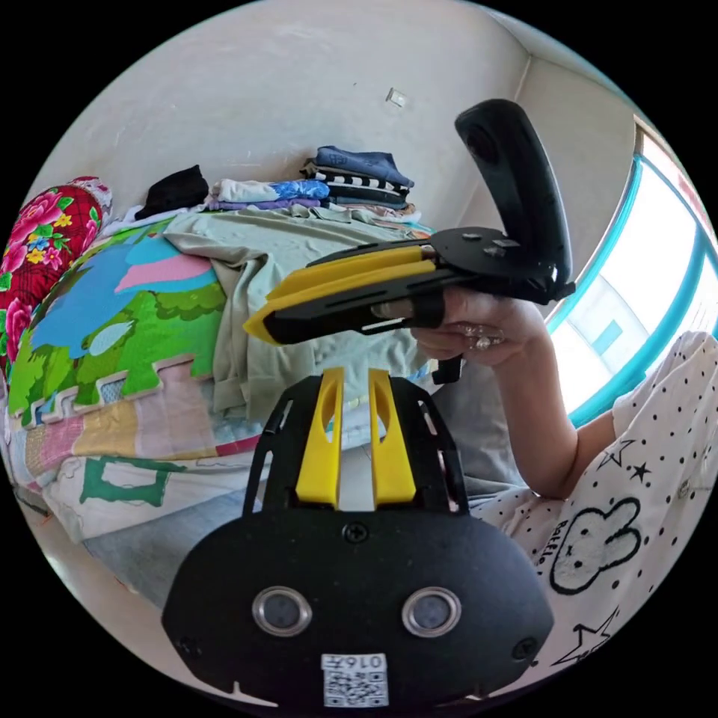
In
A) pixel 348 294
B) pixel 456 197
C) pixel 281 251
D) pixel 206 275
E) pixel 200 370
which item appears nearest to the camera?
pixel 348 294

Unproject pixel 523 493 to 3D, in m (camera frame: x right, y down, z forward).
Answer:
(0.313, 0.247, 0.298)

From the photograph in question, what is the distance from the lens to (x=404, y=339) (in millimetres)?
356

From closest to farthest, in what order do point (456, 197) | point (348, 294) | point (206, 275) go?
point (348, 294) < point (206, 275) < point (456, 197)

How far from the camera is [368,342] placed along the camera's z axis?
0.315 m

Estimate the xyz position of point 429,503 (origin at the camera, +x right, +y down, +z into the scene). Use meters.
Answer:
(0.021, 0.043, 0.056)

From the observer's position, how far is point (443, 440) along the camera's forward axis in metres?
0.078

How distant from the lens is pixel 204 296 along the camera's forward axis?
0.855 feet

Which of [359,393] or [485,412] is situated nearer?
[359,393]

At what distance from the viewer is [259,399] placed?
22.5 centimetres

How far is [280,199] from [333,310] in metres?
0.918

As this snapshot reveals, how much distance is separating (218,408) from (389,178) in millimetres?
1153

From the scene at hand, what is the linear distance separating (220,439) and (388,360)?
27.1 centimetres

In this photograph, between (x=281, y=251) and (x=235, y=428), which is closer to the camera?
(x=235, y=428)

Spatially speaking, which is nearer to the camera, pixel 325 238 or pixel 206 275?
pixel 206 275

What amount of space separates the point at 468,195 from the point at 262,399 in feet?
8.285

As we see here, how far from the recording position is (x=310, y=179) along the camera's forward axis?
686 millimetres

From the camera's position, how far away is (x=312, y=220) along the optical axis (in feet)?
1.959

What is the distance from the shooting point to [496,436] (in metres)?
0.444

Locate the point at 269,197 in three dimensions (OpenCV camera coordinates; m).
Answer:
(-0.367, -0.662, 0.625)

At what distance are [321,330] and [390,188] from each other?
1133 millimetres

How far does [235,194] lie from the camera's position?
1.790 feet

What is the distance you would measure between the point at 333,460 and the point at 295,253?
46.0 centimetres
